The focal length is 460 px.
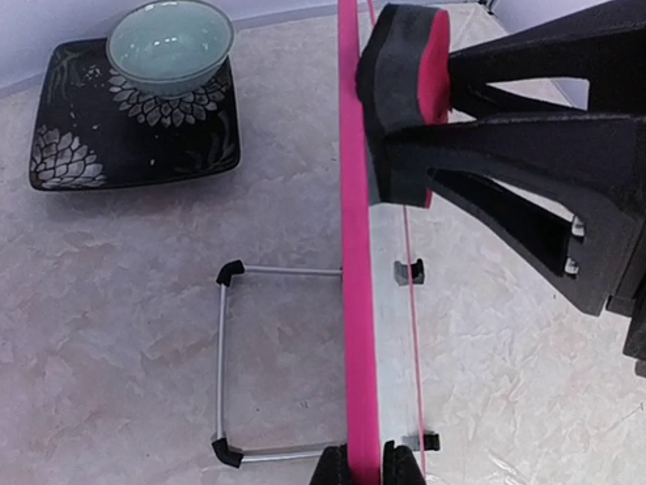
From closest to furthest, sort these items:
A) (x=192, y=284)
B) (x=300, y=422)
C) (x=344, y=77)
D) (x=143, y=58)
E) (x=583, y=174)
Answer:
(x=583, y=174) < (x=344, y=77) < (x=300, y=422) < (x=192, y=284) < (x=143, y=58)

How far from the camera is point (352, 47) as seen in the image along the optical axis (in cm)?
12.6

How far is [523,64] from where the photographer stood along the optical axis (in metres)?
0.120

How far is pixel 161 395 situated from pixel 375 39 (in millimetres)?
295

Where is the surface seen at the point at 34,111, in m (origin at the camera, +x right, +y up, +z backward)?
(-0.298, 0.131, -0.398)

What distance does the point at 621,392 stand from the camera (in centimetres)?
39.9

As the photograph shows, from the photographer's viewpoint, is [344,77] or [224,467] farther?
[224,467]

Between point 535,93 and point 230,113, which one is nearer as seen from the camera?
point 230,113

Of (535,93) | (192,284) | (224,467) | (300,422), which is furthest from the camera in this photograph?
(535,93)

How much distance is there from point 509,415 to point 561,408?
0.063 metres

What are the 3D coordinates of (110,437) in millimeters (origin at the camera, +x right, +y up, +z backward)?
(-158, -142, -295)

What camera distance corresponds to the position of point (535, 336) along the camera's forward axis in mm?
408

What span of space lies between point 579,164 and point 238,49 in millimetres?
482

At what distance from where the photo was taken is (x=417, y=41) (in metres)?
0.112

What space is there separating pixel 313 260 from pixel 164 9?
290 mm

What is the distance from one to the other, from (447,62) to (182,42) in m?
0.369

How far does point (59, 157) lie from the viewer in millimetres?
369

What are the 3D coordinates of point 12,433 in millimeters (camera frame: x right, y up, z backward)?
(-237, -143, -274)

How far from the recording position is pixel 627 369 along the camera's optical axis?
0.414 m

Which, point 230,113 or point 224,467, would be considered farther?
point 230,113

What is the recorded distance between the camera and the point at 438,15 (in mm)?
118

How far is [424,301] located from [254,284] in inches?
5.87

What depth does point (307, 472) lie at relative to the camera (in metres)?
0.315
